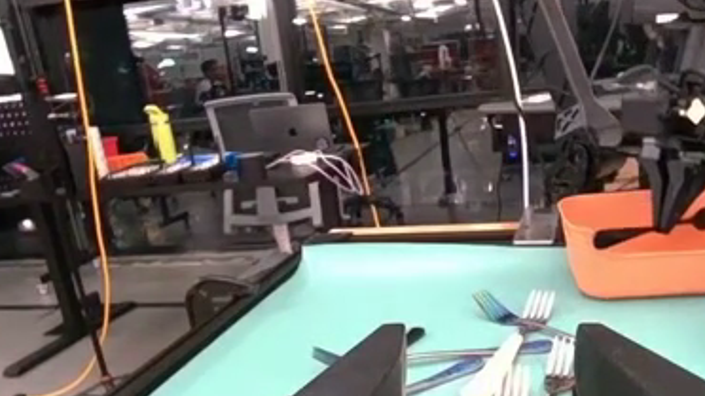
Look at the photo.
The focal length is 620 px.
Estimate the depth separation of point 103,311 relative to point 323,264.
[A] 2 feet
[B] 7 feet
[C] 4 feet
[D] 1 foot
[B]
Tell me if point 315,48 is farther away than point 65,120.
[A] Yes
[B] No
[A]
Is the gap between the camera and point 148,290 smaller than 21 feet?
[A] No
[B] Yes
[B]
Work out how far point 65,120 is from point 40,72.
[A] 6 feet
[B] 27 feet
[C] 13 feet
[A]
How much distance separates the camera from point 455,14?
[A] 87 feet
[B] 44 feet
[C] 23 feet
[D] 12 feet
[D]
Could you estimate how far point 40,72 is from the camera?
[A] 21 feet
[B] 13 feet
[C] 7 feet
[B]
